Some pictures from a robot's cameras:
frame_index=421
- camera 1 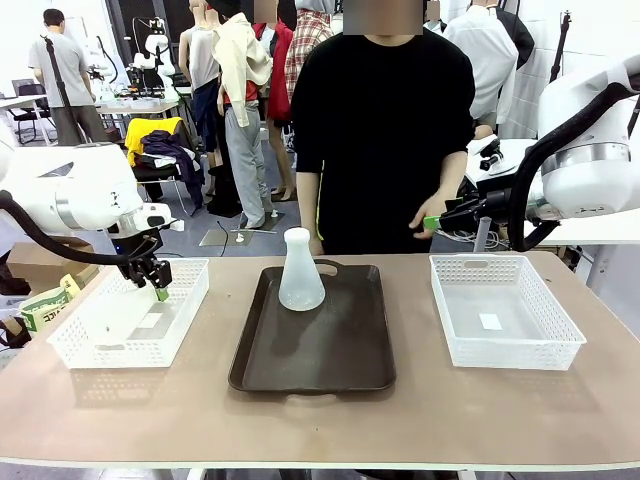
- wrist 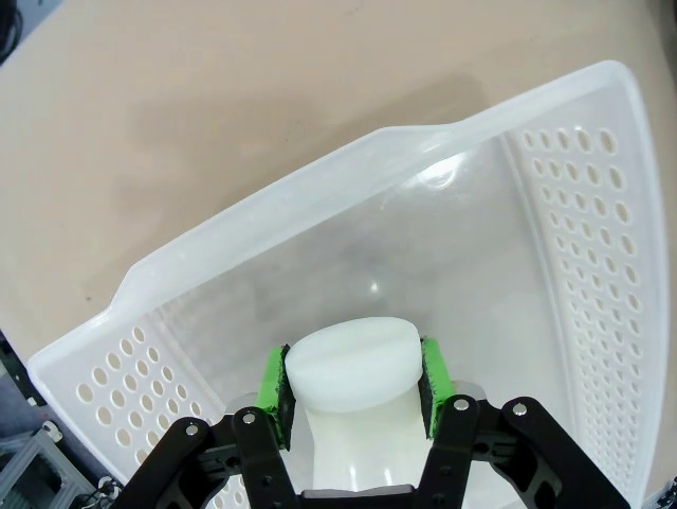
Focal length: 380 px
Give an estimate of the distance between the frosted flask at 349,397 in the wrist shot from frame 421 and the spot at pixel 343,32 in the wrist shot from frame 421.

0.139 m.

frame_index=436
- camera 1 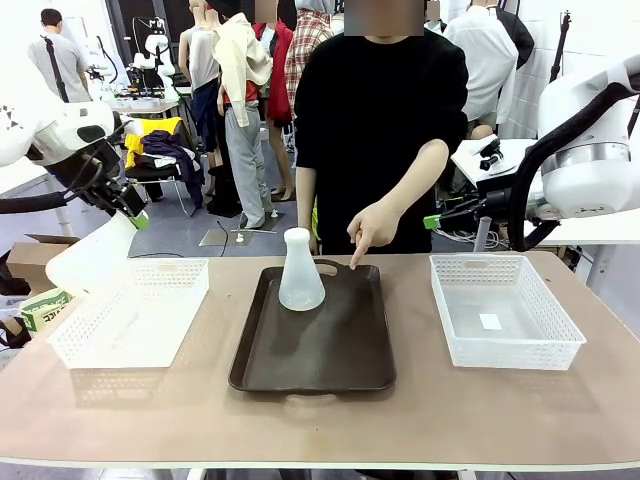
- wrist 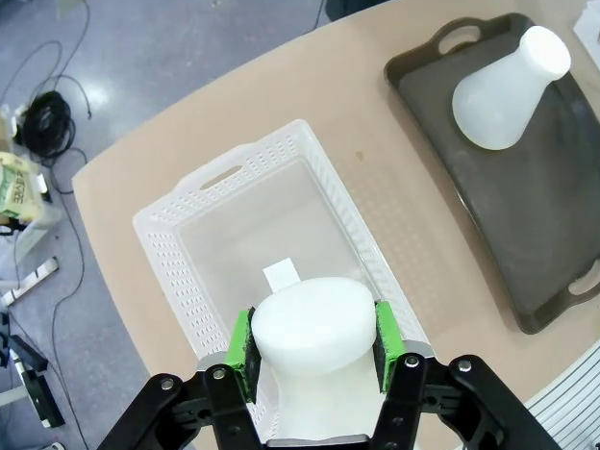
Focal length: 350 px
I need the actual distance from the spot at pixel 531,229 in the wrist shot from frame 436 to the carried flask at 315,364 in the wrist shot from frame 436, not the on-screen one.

0.399 m.

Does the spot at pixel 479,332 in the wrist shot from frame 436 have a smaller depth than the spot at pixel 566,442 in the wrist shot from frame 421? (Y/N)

N.

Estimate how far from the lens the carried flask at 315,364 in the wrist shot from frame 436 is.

0.120 m.

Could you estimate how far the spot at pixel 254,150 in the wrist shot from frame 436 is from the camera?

0.351 m.

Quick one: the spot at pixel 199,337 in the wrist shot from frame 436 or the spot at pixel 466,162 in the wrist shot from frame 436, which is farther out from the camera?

The spot at pixel 466,162 in the wrist shot from frame 436.

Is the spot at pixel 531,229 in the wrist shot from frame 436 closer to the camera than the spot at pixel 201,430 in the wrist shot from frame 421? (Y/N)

N.

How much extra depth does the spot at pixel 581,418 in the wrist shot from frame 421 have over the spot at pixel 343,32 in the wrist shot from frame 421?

0.063 m.

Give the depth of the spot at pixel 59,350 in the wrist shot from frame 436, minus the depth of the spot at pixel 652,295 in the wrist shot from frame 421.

1.223 m.

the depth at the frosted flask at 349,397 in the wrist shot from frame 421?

0.127 m.

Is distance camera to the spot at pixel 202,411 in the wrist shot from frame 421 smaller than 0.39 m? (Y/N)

Y.

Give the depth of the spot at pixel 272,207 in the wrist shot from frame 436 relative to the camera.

0.412 m.

